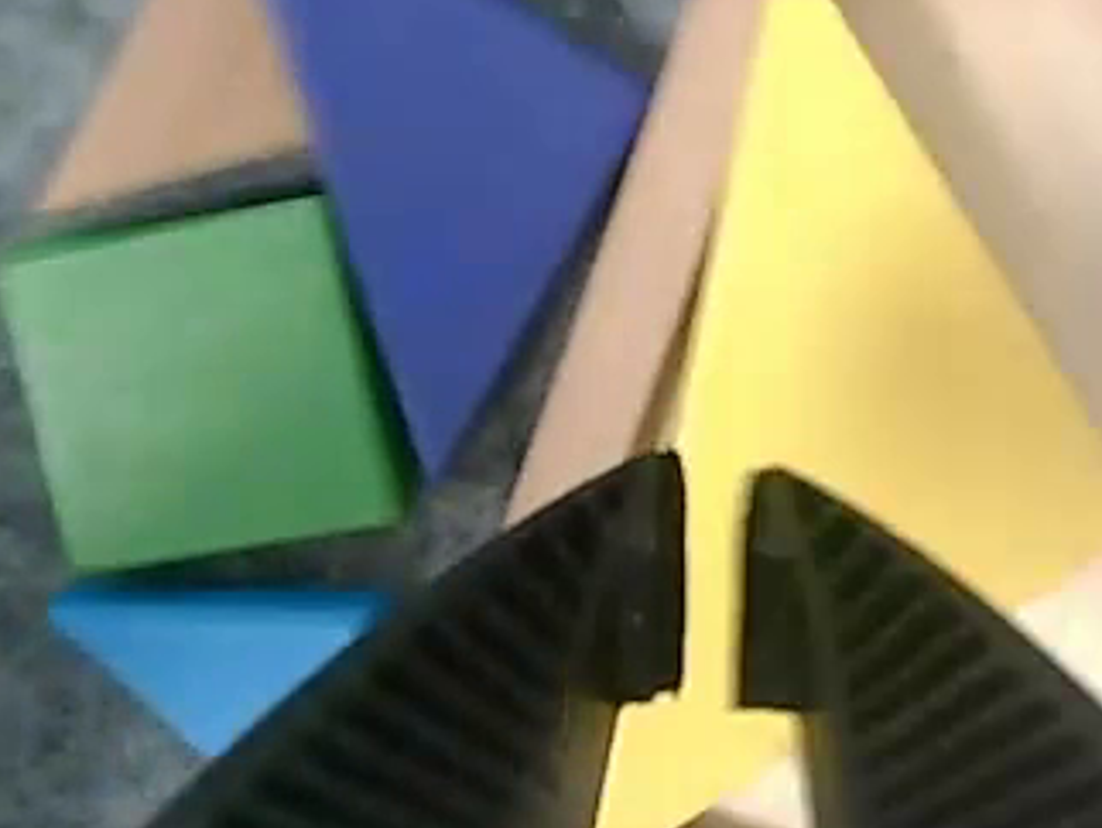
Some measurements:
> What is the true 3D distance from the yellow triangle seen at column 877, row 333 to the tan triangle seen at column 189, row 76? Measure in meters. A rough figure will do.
approx 0.08 m
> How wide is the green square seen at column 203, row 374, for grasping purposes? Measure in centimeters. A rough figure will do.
Approximately 4 cm.
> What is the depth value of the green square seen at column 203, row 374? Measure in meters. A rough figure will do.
Maybe 0.16 m.
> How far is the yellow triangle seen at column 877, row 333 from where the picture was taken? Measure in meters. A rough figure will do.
It's 0.16 m away.
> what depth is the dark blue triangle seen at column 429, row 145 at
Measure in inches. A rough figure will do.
I'd estimate 6 in.
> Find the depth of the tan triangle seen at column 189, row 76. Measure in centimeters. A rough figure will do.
That's 17 cm.
